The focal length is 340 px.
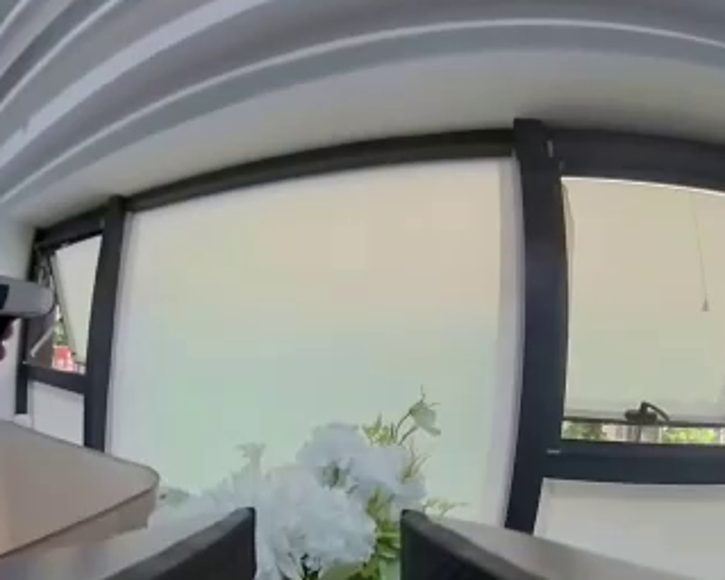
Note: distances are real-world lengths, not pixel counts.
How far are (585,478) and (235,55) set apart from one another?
1.482m

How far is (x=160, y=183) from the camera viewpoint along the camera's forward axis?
1.262 m

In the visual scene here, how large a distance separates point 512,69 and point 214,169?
100.6cm

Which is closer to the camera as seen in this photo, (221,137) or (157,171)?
(221,137)

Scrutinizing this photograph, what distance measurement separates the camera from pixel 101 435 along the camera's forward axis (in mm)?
1154

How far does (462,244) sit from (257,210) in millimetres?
694

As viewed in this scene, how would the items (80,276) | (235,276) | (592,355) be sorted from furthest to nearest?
(80,276) > (235,276) > (592,355)

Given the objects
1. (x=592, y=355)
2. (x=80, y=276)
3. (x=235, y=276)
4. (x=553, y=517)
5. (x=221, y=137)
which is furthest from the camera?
(x=80, y=276)

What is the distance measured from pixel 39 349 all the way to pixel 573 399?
258.8 cm

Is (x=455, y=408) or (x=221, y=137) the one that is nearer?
(x=455, y=408)

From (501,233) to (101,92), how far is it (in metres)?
1.433

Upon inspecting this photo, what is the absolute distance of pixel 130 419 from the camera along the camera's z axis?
117.2 centimetres

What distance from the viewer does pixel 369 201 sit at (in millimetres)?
1065

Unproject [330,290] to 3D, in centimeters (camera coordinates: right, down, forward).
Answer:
(-9.6, -0.1, 104.1)

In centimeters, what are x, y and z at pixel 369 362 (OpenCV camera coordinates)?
(2.1, 20.6, 96.2)

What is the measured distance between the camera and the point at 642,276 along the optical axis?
86.3 cm

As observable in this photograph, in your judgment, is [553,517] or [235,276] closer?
[553,517]

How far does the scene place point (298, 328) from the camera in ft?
3.423

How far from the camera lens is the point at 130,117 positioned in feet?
3.452

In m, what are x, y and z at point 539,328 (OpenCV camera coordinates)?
(0.424, 0.083, 0.780)

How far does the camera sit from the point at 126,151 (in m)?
1.018

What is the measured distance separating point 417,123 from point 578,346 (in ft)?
2.487

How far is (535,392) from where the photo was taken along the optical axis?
0.748 meters
